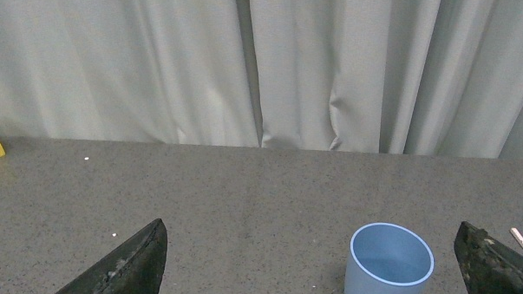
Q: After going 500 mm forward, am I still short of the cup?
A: no
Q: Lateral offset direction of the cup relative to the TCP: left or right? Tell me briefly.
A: To line up with the cup, the gripper must shift right.
